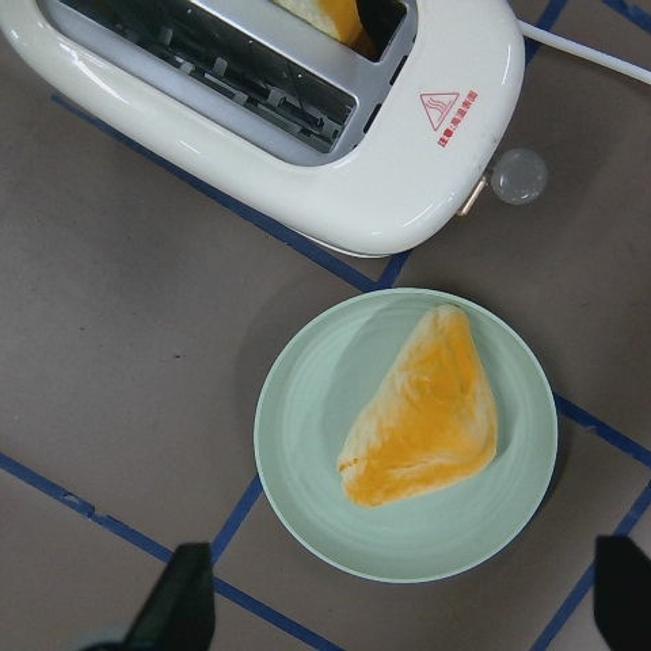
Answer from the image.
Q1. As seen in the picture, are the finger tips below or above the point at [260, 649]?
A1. above

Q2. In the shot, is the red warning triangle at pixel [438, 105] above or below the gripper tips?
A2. above

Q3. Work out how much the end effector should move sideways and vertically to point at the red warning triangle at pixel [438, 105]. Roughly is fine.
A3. right 2 centimetres, then up 14 centimetres

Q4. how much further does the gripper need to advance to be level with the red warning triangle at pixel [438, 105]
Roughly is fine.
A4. roughly 11 centimetres

